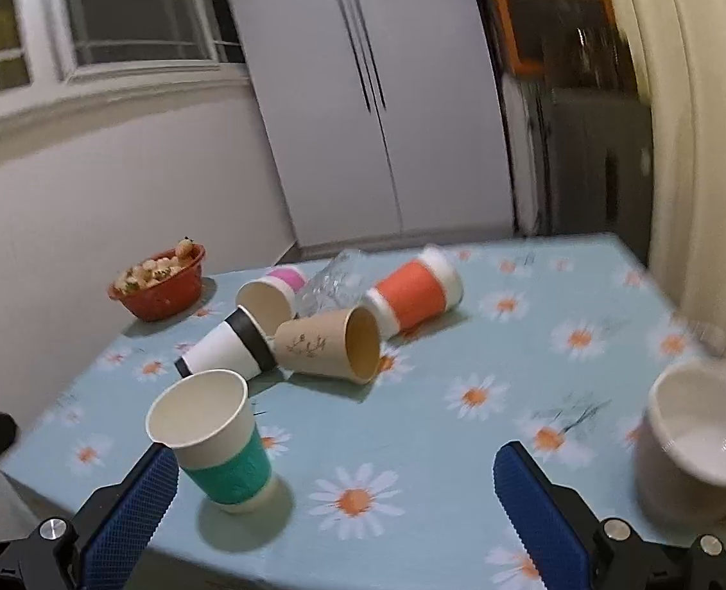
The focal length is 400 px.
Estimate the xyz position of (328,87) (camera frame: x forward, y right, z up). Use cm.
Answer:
(151.0, -12.8, 88.8)

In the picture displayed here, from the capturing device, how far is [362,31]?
1.365 m

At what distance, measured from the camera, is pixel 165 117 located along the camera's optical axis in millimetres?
1056

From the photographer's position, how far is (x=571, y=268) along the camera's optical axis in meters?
0.475

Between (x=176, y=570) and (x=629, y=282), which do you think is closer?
(x=176, y=570)

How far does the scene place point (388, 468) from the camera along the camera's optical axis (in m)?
0.267

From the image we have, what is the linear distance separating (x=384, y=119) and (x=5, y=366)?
155.3cm

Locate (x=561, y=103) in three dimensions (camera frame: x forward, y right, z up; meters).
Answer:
(0.938, 0.575, 0.564)

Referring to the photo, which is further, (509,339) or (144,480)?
(509,339)

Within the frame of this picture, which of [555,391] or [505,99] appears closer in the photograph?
[555,391]

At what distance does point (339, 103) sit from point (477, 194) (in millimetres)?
697

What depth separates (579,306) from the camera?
39.8 cm

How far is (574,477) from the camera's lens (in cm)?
22.2

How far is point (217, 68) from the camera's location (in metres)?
1.332

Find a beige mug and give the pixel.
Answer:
[707,440]

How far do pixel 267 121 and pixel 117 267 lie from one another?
105.7 centimetres

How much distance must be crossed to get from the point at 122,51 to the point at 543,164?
1.390m

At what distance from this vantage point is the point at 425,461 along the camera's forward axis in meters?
0.267
